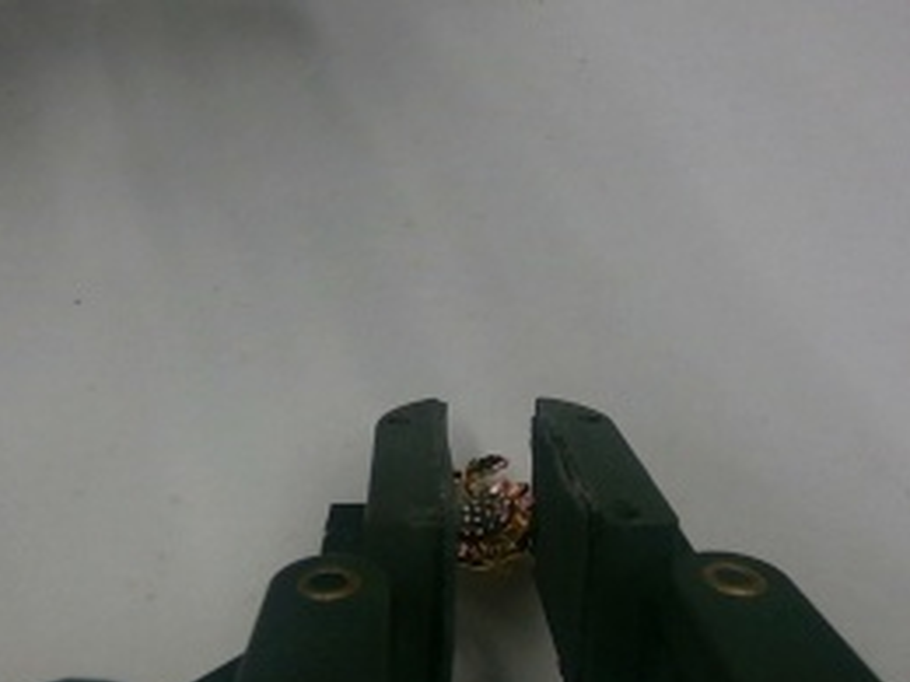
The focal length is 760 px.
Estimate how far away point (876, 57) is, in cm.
17.2
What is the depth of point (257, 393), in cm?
13.2
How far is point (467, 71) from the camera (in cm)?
17.5
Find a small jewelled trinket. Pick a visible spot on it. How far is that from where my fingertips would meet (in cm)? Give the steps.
Where the fingertips would meet: at (482, 463), depth ≈ 11.2 cm
Small jewelled trinket: at (491, 498), depth ≈ 9.5 cm
Ahead = object depth - fingertip depth = 9.5 - 11.2 = -1.7 cm
Right of the fingertips ≈ 0.0 cm
Down from the fingertips ≈ 0.3 cm
Distance = sqrt(ahead^2 + right^2 + down^2) = sqrt((-1.7)^2 + 0.0^2 + 0.3^2) = 1.7 cm
